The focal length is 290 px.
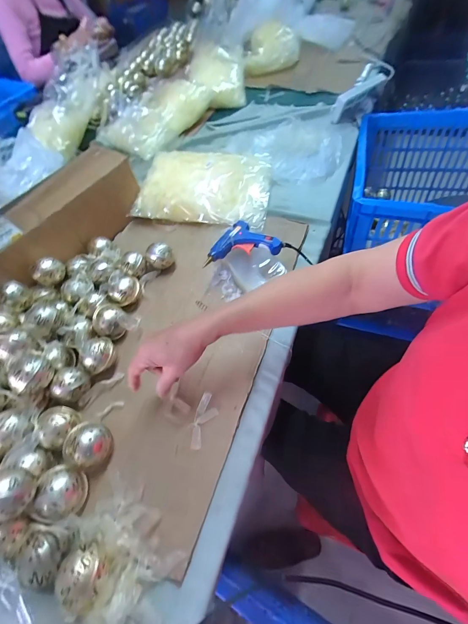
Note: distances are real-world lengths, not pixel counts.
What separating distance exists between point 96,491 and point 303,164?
0.795 meters

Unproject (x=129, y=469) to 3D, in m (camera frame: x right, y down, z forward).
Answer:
(-0.143, 0.216, 0.396)

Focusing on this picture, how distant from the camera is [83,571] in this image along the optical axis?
0.310 metres

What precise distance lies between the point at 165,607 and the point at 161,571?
0.108 ft

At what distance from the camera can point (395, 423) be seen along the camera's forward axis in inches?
13.74

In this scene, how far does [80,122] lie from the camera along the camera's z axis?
886 mm

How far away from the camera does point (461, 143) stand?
32.93 inches

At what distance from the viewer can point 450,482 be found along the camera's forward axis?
0.760ft

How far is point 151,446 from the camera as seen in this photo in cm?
41.0

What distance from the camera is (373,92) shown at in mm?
881

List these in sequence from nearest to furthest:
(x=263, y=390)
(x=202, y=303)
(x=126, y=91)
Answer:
(x=263, y=390) < (x=202, y=303) < (x=126, y=91)

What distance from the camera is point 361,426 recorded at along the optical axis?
0.443m

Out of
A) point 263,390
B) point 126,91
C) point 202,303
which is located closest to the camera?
point 263,390

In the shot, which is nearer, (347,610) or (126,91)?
(347,610)

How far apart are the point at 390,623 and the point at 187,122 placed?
158.3 cm

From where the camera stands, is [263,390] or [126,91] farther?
[126,91]

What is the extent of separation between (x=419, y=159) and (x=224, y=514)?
108.6 cm

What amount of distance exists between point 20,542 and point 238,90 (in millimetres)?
1164

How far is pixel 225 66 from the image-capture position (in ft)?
2.900

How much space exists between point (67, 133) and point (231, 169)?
574 millimetres

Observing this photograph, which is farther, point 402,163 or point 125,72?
point 125,72

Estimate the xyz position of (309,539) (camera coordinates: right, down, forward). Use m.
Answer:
(0.244, 0.736, 0.936)

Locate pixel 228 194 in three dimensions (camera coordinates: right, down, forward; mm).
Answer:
(-13, -264, 649)
